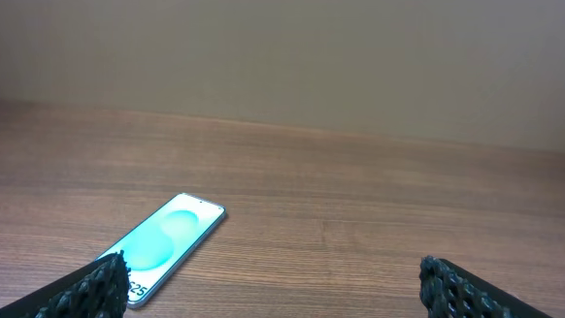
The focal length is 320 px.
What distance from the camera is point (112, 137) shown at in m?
0.51

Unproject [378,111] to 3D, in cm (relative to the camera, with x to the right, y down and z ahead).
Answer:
(18.8, -9.5, 62.3)

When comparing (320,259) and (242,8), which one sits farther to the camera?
(242,8)

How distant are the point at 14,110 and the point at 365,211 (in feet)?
2.08

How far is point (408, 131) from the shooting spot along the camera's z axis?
645 millimetres

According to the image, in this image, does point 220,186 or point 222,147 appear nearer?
point 220,186

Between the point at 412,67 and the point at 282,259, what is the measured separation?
0.45 metres

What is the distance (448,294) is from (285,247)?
26.8cm

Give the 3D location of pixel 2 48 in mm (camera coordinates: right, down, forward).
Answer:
(-505, -199, 561)

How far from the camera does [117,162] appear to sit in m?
0.45

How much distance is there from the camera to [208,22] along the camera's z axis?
0.54 m

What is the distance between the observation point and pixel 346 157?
1.785ft

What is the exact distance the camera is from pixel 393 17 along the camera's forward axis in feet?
1.78

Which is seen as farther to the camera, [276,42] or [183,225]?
[276,42]

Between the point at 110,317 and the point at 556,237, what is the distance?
1.736ft

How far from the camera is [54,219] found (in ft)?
1.11

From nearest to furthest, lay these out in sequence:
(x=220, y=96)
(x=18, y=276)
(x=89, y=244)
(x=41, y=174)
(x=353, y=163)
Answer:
(x=18, y=276) < (x=89, y=244) < (x=41, y=174) < (x=353, y=163) < (x=220, y=96)

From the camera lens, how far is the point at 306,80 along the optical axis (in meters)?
0.59

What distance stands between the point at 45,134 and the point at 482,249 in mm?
651

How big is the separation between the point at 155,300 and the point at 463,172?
0.52 m

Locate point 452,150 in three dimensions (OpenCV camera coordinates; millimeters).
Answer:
(336, -16, 620)

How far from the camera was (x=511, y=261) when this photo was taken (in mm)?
363

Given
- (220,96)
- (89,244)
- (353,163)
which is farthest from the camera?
(220,96)
